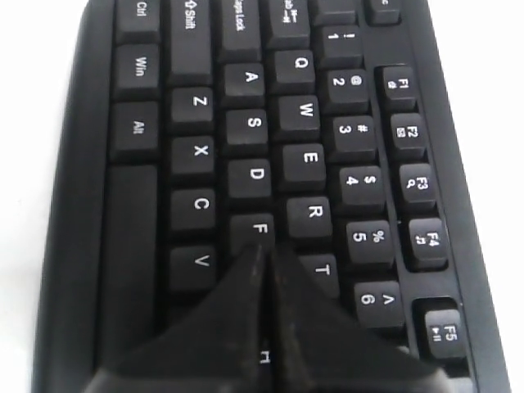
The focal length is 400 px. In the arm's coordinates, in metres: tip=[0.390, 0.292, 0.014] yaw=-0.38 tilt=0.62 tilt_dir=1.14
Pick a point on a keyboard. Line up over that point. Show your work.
Keyboard: pixel (230, 124)
Where the gripper would land: (265, 293)
Offset right in the image ≈ -0.013 m
Offset up in the image ≈ 0.057 m
Image right, in the arm's axes = (cos(yaw), sin(yaw)) = (cos(-0.38), sin(-0.38)) = (0.929, -0.371)
Image up, in the arm's axes = (-sin(yaw), cos(yaw)) = (0.371, 0.929)
Move = offset right · image right + offset up · image up = -0.013 · (0.929, -0.371) + 0.057 · (0.371, 0.929) = (0.009, 0.058) m
Goal = tip + move = (0.390, 0.292) + (0.009, 0.058) = (0.399, 0.350) m
Distance to move = √(0.009² + 0.058²) = 0.059 m
Lined up to begin with (within 0.02 m)? 0.059 ≥ 0.02, so no
